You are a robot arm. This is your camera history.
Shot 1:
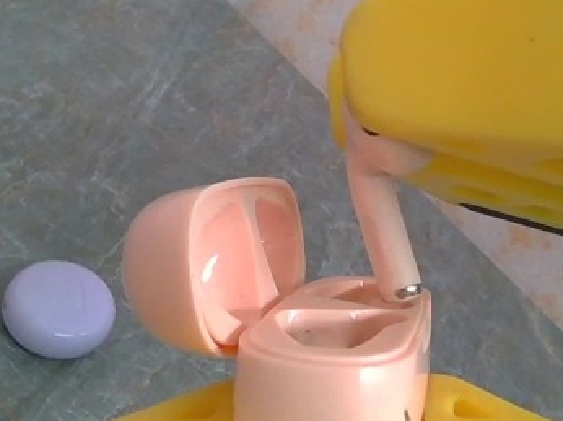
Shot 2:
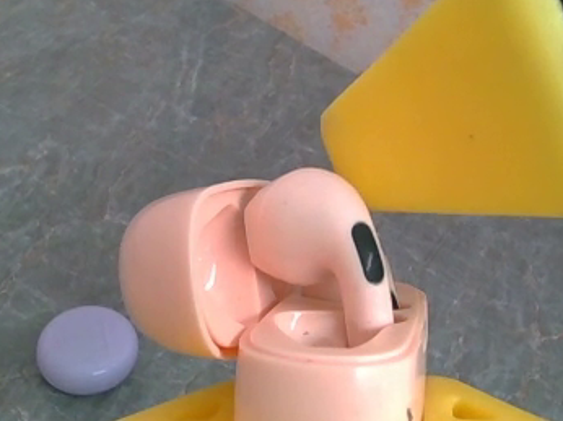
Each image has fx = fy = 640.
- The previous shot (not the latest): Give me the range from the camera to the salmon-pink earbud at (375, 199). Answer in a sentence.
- The camera is 8.9 cm from the salmon-pink earbud at (375, 199).
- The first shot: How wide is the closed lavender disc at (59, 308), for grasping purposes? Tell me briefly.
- Somewhere near 4.9 cm.
